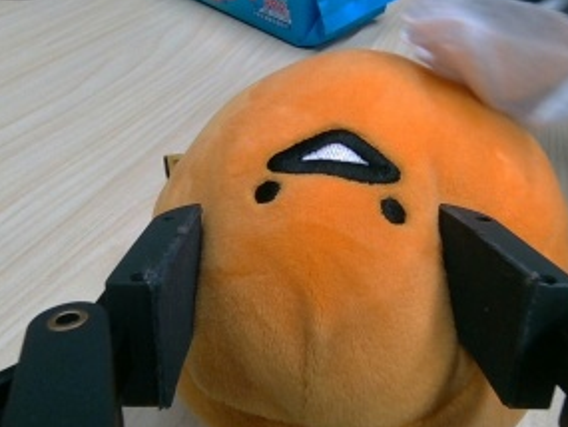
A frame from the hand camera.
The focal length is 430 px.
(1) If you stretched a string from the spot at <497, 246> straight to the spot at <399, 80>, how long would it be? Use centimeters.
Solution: Approx. 4.7 cm
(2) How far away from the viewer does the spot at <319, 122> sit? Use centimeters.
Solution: Approx. 9.5 cm
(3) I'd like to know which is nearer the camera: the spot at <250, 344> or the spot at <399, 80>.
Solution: The spot at <250, 344>
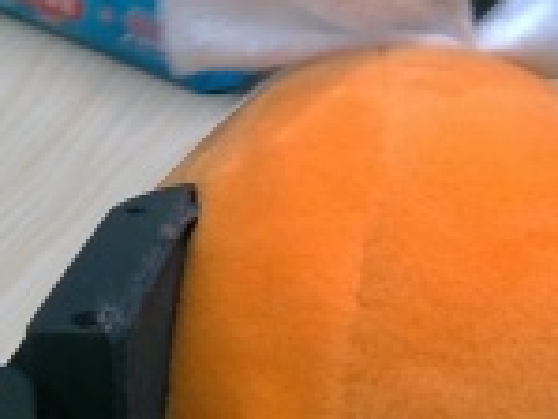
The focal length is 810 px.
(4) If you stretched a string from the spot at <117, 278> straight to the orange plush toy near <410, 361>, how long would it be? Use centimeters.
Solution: Approx. 3.0 cm
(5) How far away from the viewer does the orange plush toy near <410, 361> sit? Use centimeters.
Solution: Approx. 8.0 cm
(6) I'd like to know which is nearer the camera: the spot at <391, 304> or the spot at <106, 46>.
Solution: The spot at <391, 304>
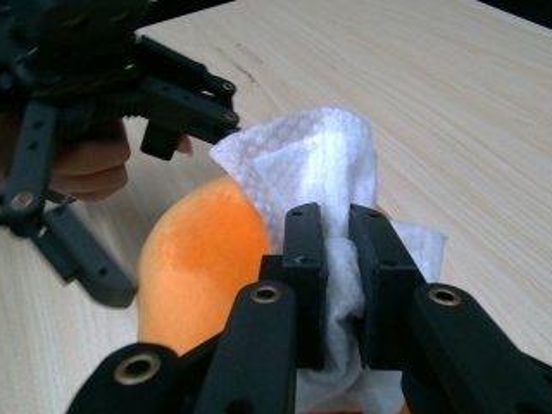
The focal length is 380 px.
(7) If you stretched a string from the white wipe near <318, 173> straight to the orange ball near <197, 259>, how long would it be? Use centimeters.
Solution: Approx. 4.6 cm
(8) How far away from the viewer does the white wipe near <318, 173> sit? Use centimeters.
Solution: Approx. 12.0 cm
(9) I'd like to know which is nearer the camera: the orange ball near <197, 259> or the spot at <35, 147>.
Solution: The orange ball near <197, 259>
